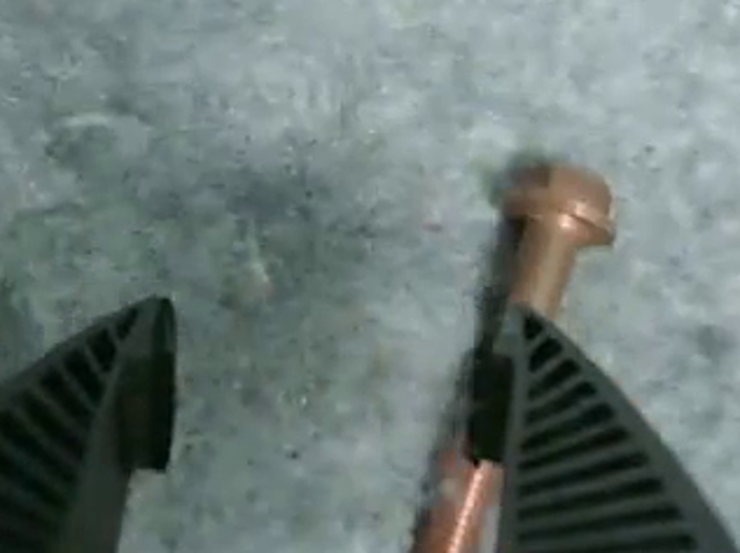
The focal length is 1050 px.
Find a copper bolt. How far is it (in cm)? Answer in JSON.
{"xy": [566, 204], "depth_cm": 18.1}
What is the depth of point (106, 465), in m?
0.105
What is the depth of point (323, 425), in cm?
18.0
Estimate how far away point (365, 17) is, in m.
0.214
